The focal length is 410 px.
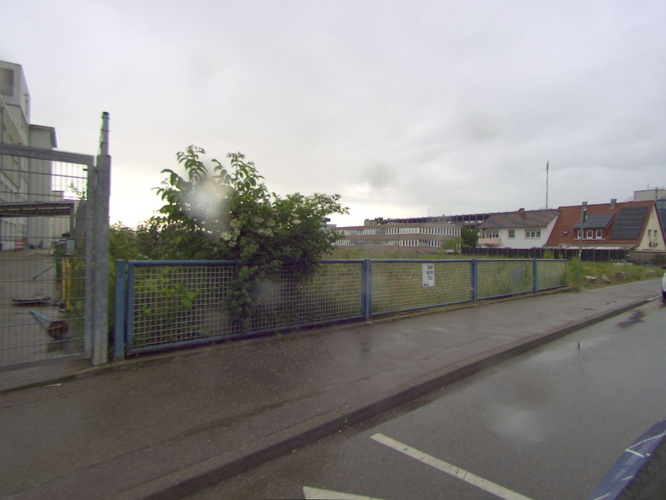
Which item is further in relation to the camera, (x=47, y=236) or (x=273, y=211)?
(x=273, y=211)

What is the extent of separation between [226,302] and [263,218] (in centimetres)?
158

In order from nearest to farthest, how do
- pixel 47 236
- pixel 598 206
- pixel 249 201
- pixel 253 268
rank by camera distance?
1. pixel 47 236
2. pixel 253 268
3. pixel 249 201
4. pixel 598 206

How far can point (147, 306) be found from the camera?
482 centimetres

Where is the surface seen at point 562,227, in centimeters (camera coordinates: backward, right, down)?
(-6479, 3443, -331)

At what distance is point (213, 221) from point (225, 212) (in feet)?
1.78

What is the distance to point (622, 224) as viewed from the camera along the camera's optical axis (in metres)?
58.2

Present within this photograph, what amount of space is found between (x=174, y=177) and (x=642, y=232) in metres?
65.4

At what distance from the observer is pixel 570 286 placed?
1545cm

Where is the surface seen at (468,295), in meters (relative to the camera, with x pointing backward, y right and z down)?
(-10.63, 3.37, 1.09)

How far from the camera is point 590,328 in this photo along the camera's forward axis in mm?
8255

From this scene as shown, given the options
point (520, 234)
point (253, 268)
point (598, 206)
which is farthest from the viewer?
point (520, 234)

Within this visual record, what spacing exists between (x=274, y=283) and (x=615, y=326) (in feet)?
23.4

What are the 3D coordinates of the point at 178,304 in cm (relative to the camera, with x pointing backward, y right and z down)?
(-482, -185, 63)

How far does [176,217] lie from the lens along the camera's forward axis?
220 inches

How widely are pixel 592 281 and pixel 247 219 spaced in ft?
59.1

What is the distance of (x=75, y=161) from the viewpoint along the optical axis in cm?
404

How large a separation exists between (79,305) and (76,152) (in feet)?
4.87

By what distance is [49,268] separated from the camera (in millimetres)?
3958

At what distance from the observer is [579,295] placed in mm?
13586

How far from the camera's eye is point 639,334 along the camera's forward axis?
7941 millimetres

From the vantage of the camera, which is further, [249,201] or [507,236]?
[507,236]
